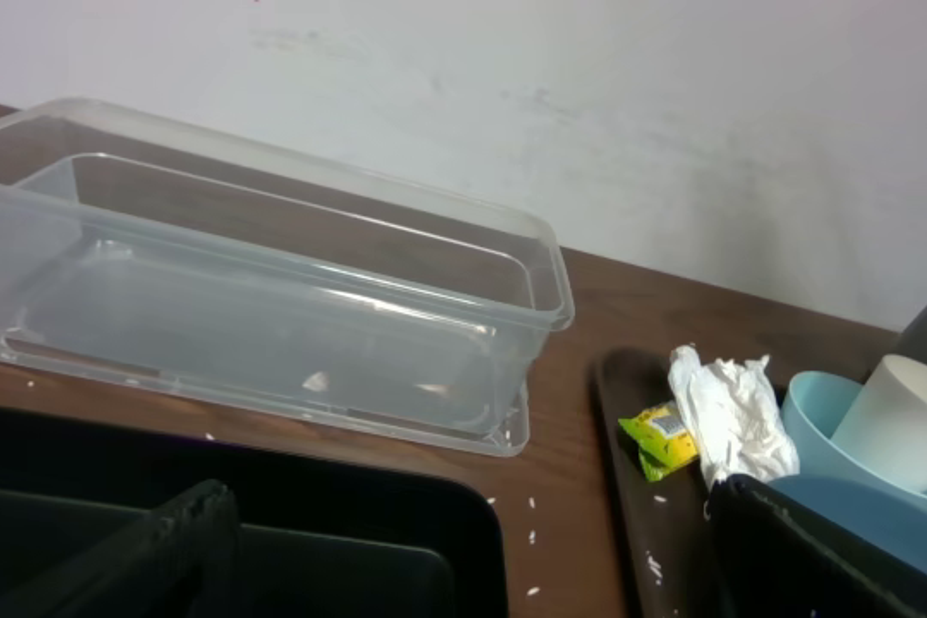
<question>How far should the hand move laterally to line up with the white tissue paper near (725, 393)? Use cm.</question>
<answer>right: 16.9 cm</answer>
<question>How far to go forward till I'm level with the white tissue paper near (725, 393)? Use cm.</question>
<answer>23.5 cm</answer>
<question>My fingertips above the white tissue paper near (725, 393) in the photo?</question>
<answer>no</answer>
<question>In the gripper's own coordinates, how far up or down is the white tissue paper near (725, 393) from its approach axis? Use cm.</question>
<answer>down: 13.9 cm</answer>
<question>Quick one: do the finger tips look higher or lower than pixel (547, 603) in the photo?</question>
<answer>higher</answer>
